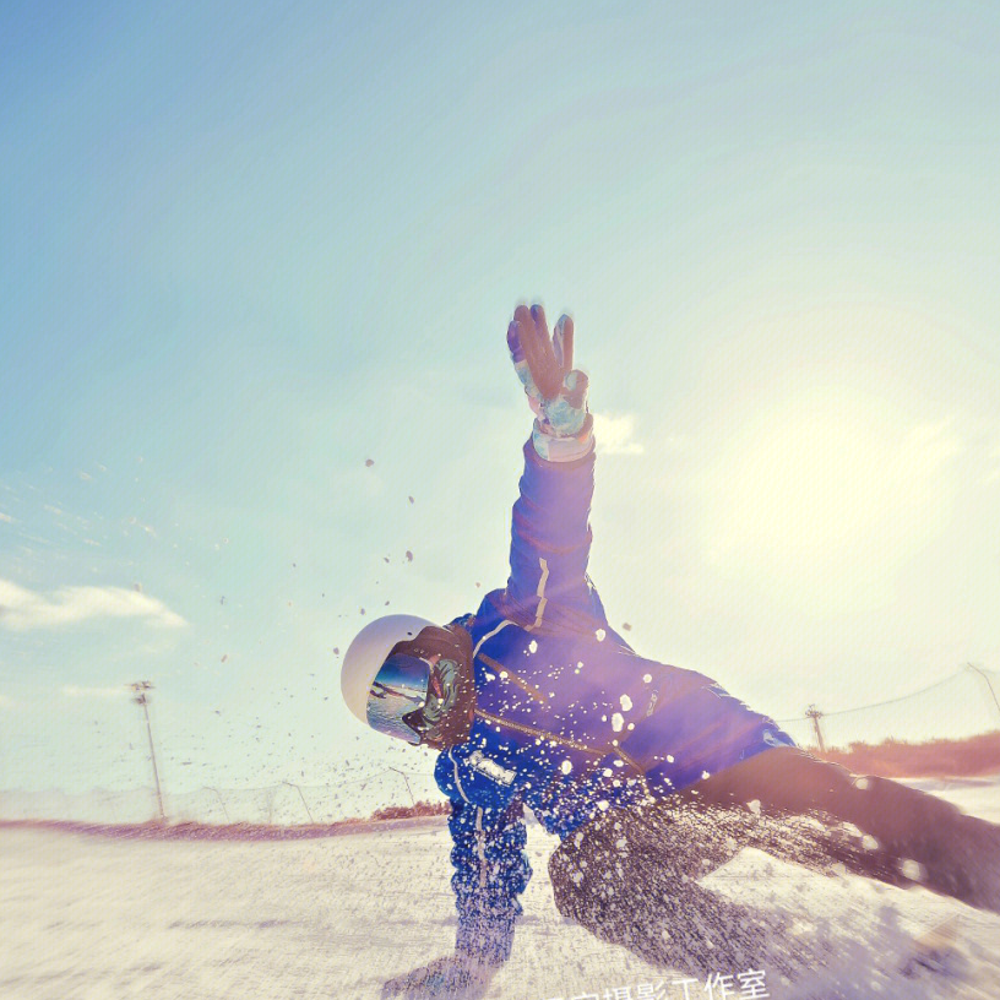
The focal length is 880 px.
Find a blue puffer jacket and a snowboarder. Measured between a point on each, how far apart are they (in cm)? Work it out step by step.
Blue puffer jacket: pixel (568, 712), depth ~ 177.8 cm
Snowboarder: pixel (659, 765), depth ~ 174.8 cm
Gap across the image ~ 20.9 cm
Depth gap = 177.8 - 174.8 = 3.0 cm
Total distance = sqrt(gap across the image**2 + depth gap**2) = sqrt(20.9**2 + 3.0**2) = 21.1 cm
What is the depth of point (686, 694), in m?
1.741
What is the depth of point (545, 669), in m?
1.802
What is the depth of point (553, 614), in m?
1.872
